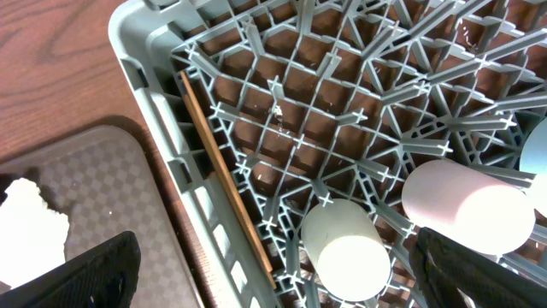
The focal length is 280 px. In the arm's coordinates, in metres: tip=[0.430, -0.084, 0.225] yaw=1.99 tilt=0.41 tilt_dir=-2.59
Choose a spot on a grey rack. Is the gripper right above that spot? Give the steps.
Grey rack: at (470, 128)
Going straight down, the gripper lands at: (282, 179)
Offset right in the image: about 0.185 m
Offset up in the image: about 0.058 m
Image right, in the arm's axes = (cos(yaw), sin(yaw)) = (cos(1.99), sin(1.99)) = (-0.407, 0.913)
Image up, in the arm's axes = (-sin(yaw), cos(yaw)) = (-0.913, -0.407)
Move = offset right * image right + offset up * image up = 0.185 * (-0.407, 0.913) + 0.058 * (-0.913, -0.407) = (-0.128, 0.145) m
New position = tip + move = (0.430, -0.084) + (-0.128, 0.145) = (0.302, 0.061) m
Length of the move = sqrt((-0.128)^2 + 0.145^2) = 0.193 m
Lined up (within 0.02 m)? 0.193 >= 0.02, so no
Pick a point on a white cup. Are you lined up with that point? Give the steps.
White cup: at (340, 238)
Going straight down, the gripper lands at: (282, 179)
Offset right in the image: about 0.048 m
Offset up in the image: about -0.035 m
Image right, in the arm's axes = (cos(yaw), sin(yaw)) = (cos(1.99), sin(1.99)) = (-0.407, 0.913)
Image up, in the arm's axes = (-sin(yaw), cos(yaw)) = (-0.913, -0.407)
Move = offset right * image right + offset up * image up = 0.048 * (-0.407, 0.913) + (-0.035) * (-0.913, -0.407) = (0.012, 0.058) m
New position = tip + move = (0.430, -0.084) + (0.012, 0.058) = (0.442, -0.026) m
Length of the move = sqrt(0.012^2 + 0.058^2) = 0.059 m
Lined up (within 0.02 m)? 0.059 >= 0.02, so no
